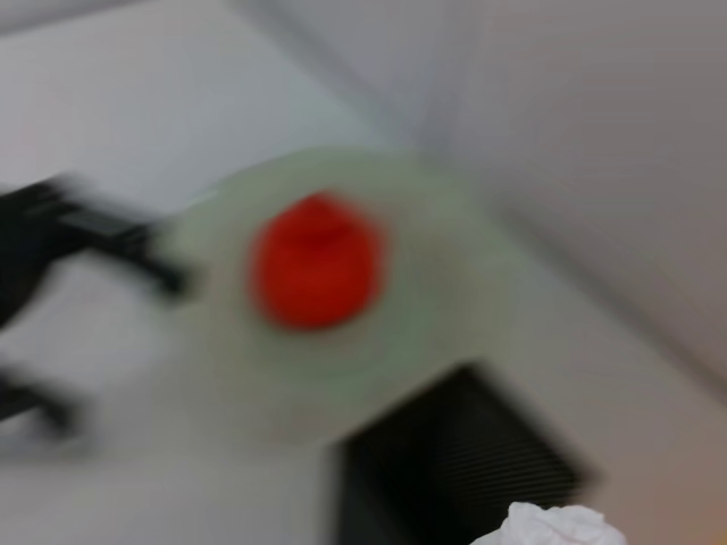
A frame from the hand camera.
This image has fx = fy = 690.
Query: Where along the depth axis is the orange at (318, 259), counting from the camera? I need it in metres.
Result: 0.42 meters.
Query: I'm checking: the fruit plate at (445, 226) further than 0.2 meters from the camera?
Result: Yes.
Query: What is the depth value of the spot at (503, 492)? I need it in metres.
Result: 0.26 meters.
